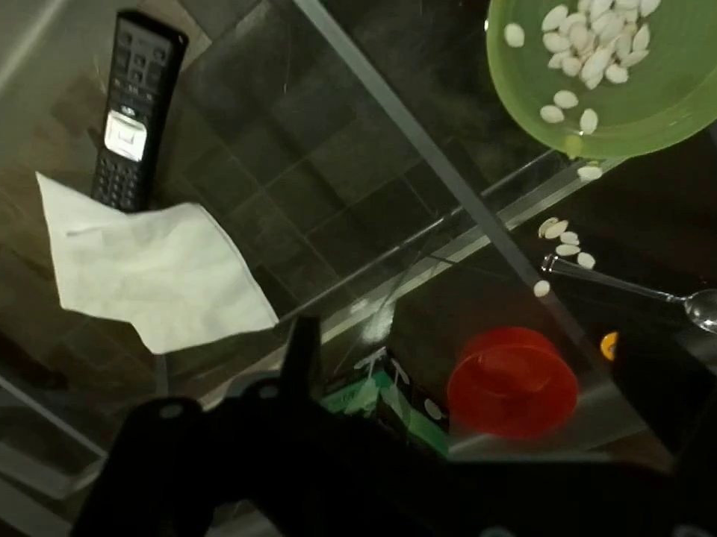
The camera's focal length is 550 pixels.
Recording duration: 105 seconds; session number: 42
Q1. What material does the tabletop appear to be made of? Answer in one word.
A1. Glass

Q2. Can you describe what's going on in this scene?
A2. A see-through table is viewed from above, with a black handset or remote partly covered by a white napkin on the left and a green dish of pale seeds at the upper right. A few seeds have spilled near a metal spoon, and a red bowl sits lower down. Dark gripper parts fill the bottom of the view.

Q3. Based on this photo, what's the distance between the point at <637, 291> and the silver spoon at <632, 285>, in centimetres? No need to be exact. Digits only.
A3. 1

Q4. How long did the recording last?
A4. The recording lasted 105 seconds.

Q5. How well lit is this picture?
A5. It is fairly dim, with deep shadows and some reflections on the table surface.

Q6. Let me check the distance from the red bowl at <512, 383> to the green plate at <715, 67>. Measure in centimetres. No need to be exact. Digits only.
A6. 33

